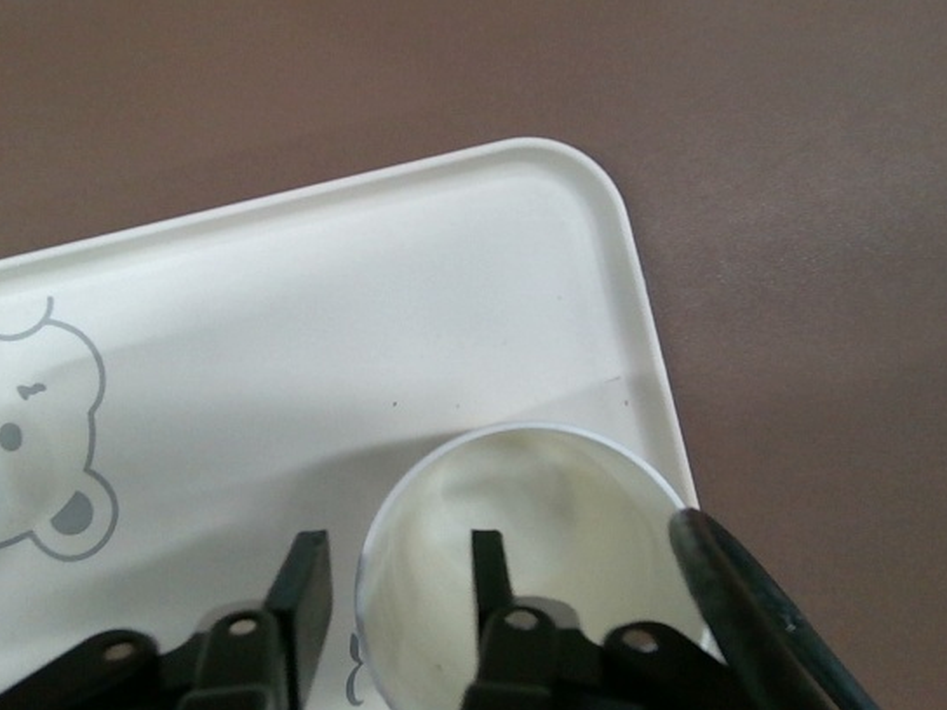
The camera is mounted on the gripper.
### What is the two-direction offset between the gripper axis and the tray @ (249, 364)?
The alignment correction needed for the tray @ (249, 364) in the end effector's frame is 5.4 cm to the left and 3.6 cm up.

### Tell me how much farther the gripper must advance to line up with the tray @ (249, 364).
Depth-wise, along the approach, the tray @ (249, 364) lies in front of the fingers by 7.1 cm.

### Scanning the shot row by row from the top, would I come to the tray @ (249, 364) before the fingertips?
Yes.

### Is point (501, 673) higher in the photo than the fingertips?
No.

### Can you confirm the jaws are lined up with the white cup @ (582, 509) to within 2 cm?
no

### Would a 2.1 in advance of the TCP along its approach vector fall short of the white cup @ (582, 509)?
no

